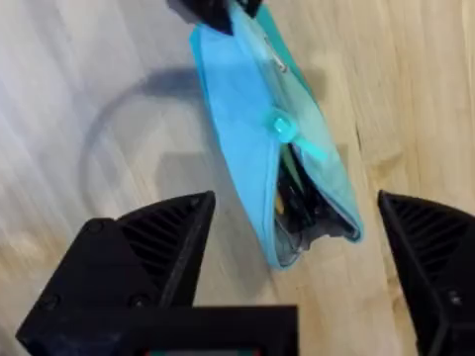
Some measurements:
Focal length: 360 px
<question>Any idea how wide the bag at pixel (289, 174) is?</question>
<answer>about 9.1 centimetres</answer>
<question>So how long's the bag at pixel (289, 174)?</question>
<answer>about 19.6 centimetres</answer>
